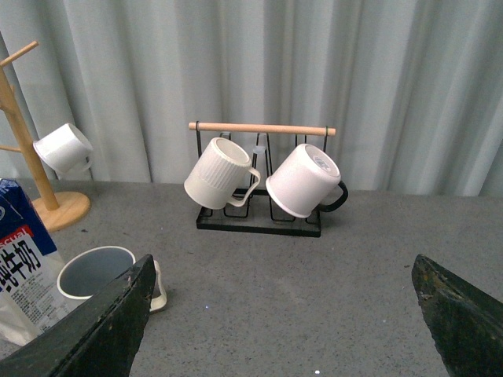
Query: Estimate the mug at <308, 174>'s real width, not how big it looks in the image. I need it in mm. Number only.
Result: 122
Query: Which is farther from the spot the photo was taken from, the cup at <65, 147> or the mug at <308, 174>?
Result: cup
